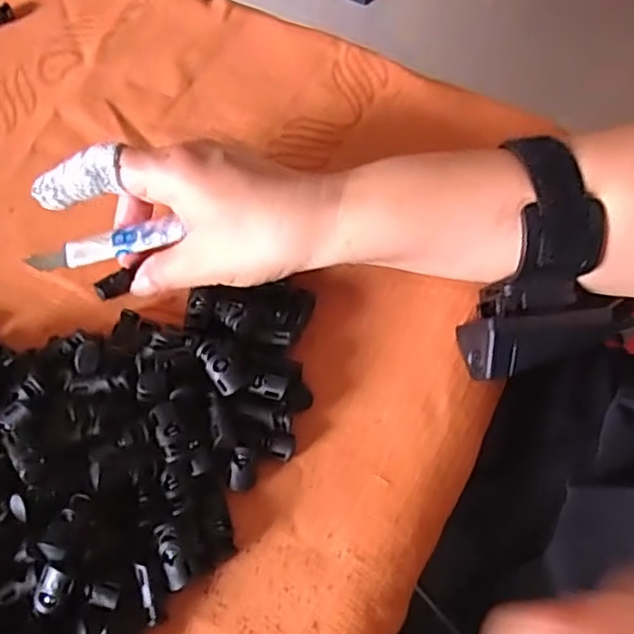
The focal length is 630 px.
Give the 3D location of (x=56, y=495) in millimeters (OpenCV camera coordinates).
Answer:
(-107, 73, 247)

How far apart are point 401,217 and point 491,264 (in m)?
0.055

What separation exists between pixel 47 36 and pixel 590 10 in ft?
5.529

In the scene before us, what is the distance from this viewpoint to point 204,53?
431 millimetres

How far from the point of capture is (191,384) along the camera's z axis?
28.2 cm

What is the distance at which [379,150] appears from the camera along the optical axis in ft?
1.322

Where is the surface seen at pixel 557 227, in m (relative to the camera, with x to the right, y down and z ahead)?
(0.103, -0.037, 0.280)

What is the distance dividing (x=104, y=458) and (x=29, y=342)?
0.332ft

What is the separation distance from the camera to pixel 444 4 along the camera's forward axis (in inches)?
67.52

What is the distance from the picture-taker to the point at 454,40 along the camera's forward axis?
5.884 ft

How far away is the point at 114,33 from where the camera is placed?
440 millimetres

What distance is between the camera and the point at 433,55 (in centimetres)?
183.7

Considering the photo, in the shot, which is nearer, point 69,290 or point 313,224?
point 313,224

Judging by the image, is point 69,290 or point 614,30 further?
point 614,30

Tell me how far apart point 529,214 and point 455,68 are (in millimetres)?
1737

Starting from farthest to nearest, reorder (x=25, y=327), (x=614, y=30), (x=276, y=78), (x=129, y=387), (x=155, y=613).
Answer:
(x=614, y=30)
(x=276, y=78)
(x=25, y=327)
(x=129, y=387)
(x=155, y=613)

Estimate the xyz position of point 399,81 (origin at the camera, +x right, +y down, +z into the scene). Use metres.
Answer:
(0.053, -0.150, 0.426)

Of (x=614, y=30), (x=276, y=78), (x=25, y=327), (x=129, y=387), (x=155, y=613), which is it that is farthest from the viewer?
(x=614, y=30)

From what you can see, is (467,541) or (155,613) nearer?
(155,613)

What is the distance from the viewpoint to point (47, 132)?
1.300ft

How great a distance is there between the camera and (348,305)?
338mm

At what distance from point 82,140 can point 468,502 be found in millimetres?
315

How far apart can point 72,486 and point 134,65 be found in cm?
29.1
